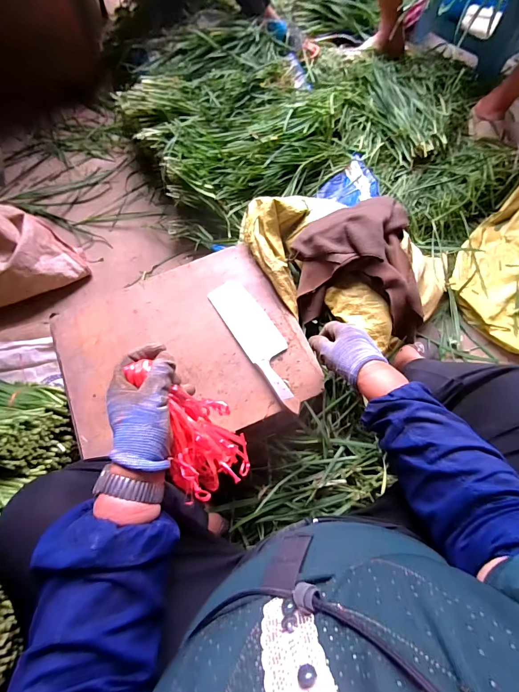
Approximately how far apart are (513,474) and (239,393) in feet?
1.312

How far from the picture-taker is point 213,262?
0.705m

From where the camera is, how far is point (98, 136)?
1.149 m

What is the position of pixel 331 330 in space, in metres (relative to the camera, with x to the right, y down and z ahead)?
(0.113, -0.024, 0.540)

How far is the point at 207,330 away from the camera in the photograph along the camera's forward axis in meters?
0.658

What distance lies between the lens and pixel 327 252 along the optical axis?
25.57 inches

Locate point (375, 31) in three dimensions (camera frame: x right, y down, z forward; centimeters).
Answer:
(41.1, -111.5, 121.6)

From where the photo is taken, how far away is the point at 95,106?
3.935ft

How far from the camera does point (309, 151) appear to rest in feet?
3.350

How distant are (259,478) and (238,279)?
0.423 meters

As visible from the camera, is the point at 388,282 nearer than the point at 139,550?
No

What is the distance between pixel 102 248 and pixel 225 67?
0.663m

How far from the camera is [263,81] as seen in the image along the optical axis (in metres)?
1.066

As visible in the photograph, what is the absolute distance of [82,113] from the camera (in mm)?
1197

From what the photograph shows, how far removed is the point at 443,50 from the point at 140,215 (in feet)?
4.022

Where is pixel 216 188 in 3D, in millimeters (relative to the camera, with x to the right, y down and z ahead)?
(-119, -431, 937)

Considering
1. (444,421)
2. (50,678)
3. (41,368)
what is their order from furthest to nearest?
1. (41,368)
2. (444,421)
3. (50,678)

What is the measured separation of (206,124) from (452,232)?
0.781 metres

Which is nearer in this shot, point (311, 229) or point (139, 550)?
point (139, 550)

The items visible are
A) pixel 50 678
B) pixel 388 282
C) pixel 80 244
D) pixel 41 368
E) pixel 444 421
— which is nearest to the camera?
pixel 50 678

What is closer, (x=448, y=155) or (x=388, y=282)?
(x=388, y=282)

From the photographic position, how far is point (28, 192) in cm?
106.7

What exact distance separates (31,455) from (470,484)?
2.141ft
